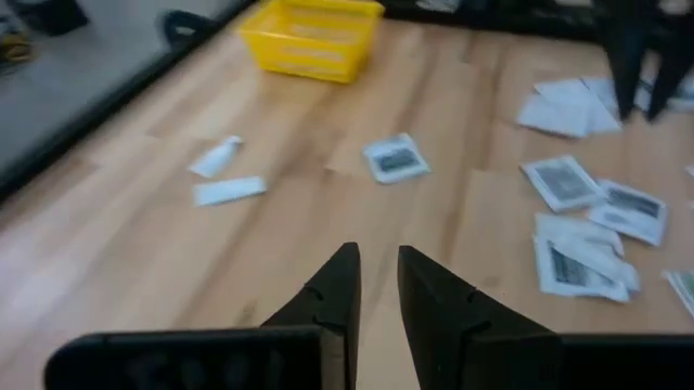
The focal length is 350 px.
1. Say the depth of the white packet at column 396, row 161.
Close to 0.338 meters.
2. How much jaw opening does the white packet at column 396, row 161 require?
Something like 0.051 meters.
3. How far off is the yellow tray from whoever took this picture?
The yellow tray sits about 0.394 meters away.
